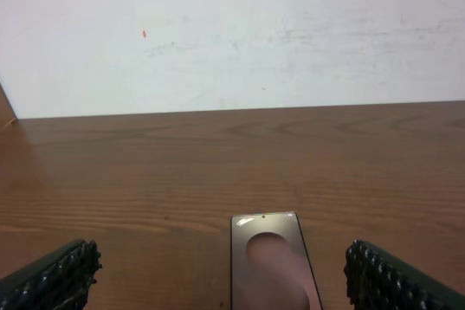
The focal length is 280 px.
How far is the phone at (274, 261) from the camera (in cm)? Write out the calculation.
True size ≈ 7.6 cm
Edge pixels: (231, 262), (309, 261)
Size in the image = √((309 − 231)² + (262 − 261)²) = 78 px
Distance from the camera = focal length × true size / size in the image = 280 × 7.6 / 78 = 27.3 cm
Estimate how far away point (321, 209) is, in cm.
33.7
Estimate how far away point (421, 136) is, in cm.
45.5
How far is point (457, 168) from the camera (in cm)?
37.9
